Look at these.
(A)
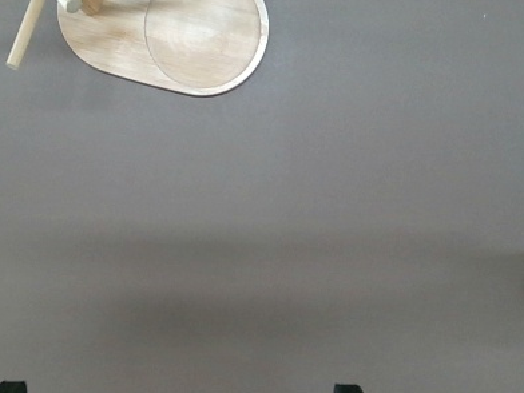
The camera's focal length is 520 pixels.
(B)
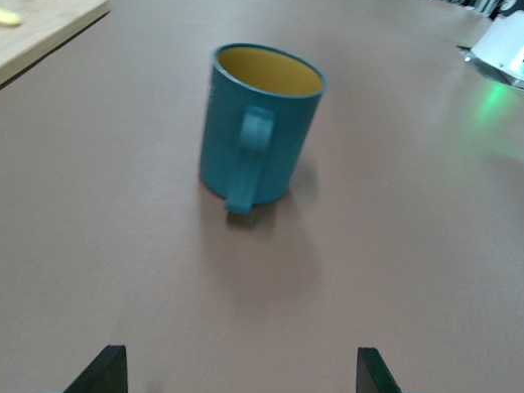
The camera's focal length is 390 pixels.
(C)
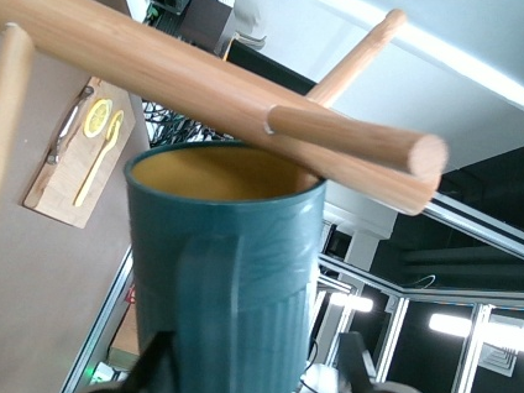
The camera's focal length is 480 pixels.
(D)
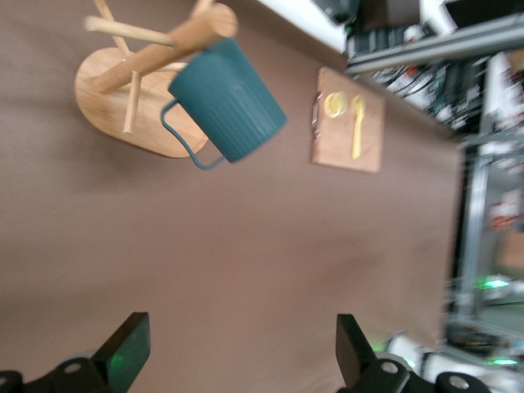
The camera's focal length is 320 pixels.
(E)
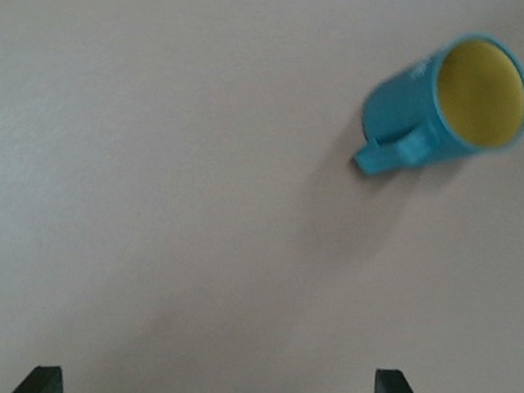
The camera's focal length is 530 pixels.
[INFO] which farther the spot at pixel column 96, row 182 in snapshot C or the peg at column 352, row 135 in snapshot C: The spot at pixel column 96, row 182 in snapshot C.
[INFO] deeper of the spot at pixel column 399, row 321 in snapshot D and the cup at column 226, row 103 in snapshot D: The spot at pixel column 399, row 321 in snapshot D.
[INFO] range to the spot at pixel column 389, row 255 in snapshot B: 11.6 in.
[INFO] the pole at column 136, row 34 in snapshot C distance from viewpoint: 6.4 in.
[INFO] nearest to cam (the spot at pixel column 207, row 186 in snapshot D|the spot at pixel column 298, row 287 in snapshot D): The spot at pixel column 207, row 186 in snapshot D.
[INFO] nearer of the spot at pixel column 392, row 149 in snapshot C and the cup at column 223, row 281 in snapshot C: The spot at pixel column 392, row 149 in snapshot C.
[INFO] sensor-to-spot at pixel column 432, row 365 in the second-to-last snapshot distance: 44.0 in.
